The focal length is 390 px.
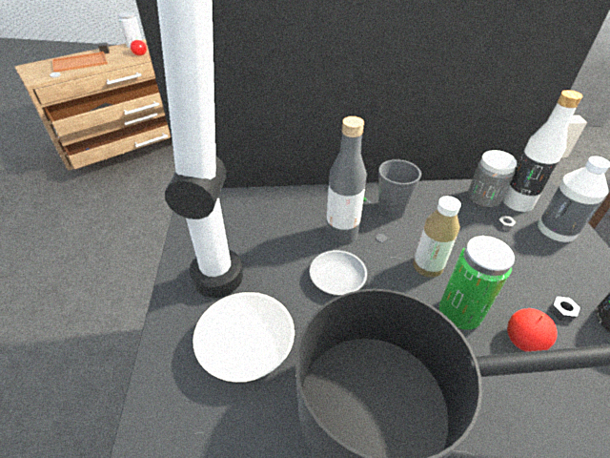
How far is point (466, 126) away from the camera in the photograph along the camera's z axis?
0.857 meters

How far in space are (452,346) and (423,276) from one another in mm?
201

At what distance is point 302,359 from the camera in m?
0.480

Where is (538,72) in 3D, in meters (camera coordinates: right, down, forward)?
(0.466, -0.310, 0.784)

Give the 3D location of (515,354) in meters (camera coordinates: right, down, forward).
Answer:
(0.231, 0.138, 0.433)

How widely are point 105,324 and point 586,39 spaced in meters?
1.494

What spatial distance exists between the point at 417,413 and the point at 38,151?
7.495 ft

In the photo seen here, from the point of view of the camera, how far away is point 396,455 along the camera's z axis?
0.465 m

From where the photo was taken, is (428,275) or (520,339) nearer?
(520,339)

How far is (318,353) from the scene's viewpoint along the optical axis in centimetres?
54.5

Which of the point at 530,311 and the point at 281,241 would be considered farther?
the point at 281,241

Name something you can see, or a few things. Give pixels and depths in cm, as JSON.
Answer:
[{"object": "nut", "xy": [567, 306], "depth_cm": 61.5}, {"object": "bottle", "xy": [346, 186], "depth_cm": 62.3}, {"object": "cup", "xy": [396, 192], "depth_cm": 71.1}]

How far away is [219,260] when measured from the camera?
59.8 centimetres

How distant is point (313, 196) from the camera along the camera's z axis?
0.817 metres

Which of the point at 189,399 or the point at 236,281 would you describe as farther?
the point at 236,281

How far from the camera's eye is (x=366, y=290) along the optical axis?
1.642ft

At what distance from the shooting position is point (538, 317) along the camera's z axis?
54.3 centimetres

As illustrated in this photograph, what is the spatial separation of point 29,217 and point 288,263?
1.545 metres
